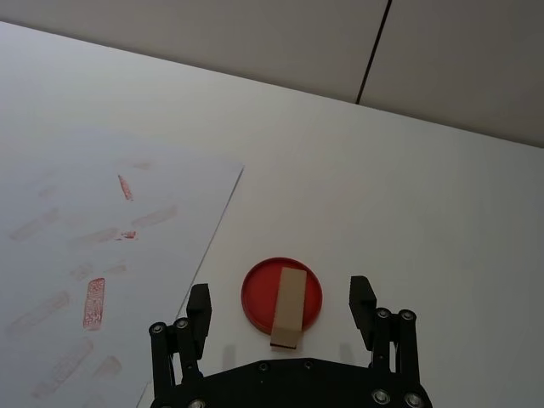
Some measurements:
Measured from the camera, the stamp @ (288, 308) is 22.1 cm away.
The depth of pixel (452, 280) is 29.7 cm.
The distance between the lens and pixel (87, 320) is 25.0 cm.
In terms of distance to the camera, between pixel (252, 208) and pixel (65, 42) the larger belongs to pixel (65, 42).
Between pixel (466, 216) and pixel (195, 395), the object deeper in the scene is pixel (466, 216).
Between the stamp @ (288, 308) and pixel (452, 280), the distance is 16.9 cm.
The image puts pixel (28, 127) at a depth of 36.1 cm.
